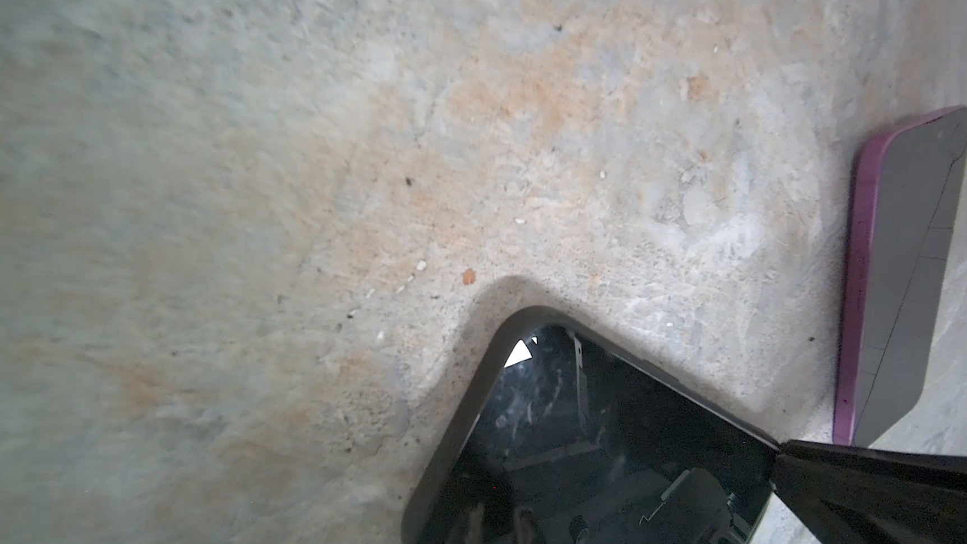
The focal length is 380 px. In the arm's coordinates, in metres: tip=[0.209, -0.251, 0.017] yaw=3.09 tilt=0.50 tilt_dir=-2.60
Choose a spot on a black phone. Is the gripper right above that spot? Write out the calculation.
Black phone: at (578, 434)
Where the gripper would land: (487, 515)
Gap right in the image ≈ 0.027 m
Gap up in the image ≈ 0.015 m
Image right, in the arm's axes = (cos(yaw), sin(yaw)) = (cos(3.09), sin(3.09)) = (-0.999, 0.052)
Image up, in the arm's axes = (-sin(yaw), cos(yaw)) = (-0.052, -0.999)
Move = gap right × image right + gap up × image up = 0.027 × (-0.999, 0.052) + 0.015 × (-0.052, -0.999) = (-0.028, -0.014) m
Target = tip + move = (0.209, -0.251) + (-0.028, -0.014) = (0.181, -0.265) m
Distance to move = √((-0.028)² + (-0.014)²) = 0.031 m
Lined up (within 0.02 m)? 0.031 ≥ 0.02, so no
